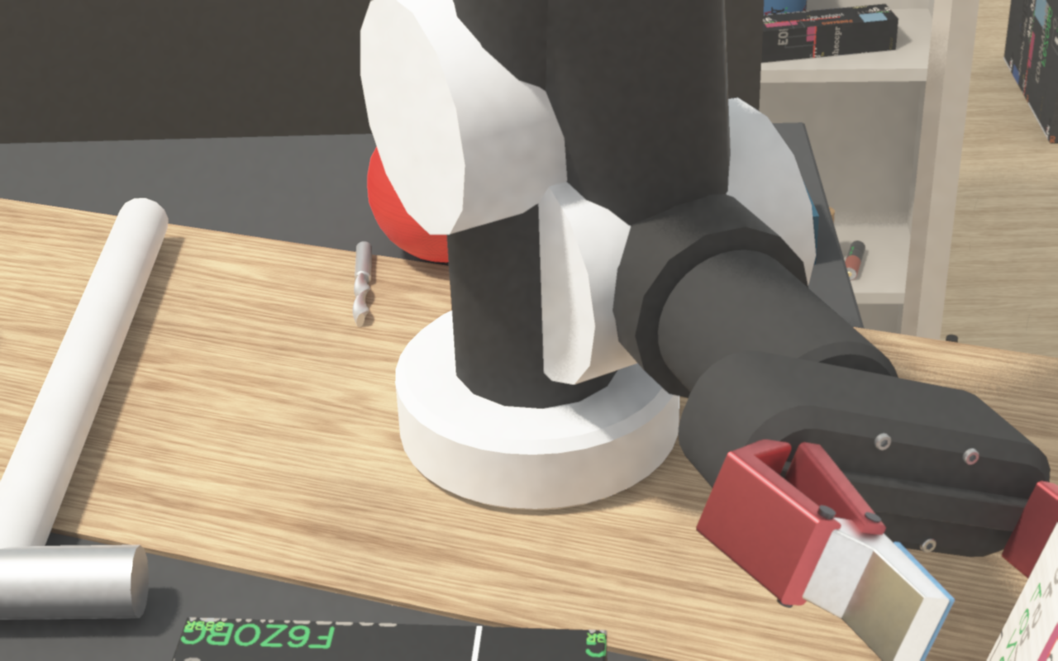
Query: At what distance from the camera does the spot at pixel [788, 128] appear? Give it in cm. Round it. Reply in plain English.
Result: About 98 cm.
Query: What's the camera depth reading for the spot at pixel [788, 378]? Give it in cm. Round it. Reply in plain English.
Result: The depth is 51 cm.
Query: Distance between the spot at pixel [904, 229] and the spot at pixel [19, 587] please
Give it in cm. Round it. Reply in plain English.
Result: The distance is about 166 cm.
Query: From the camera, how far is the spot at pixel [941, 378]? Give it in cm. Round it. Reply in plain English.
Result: I'd say 76 cm.
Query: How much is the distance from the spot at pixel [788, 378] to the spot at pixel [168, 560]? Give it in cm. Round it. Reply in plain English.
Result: About 28 cm.
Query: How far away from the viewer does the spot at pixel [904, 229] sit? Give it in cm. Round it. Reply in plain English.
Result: Maybe 214 cm.
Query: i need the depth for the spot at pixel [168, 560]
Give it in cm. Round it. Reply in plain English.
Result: Close to 68 cm.
